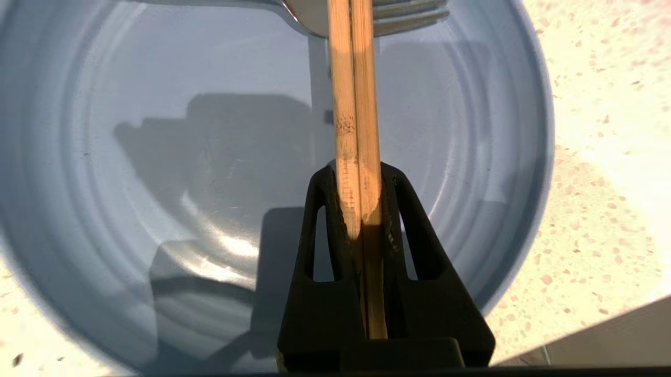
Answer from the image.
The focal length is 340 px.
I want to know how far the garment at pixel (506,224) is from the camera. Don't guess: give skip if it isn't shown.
skip
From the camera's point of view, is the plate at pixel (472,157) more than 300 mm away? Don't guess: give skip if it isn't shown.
no
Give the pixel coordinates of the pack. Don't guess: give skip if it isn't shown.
skip
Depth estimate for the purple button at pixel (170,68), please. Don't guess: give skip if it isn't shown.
skip
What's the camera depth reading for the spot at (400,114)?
153 mm
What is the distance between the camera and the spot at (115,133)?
137 mm
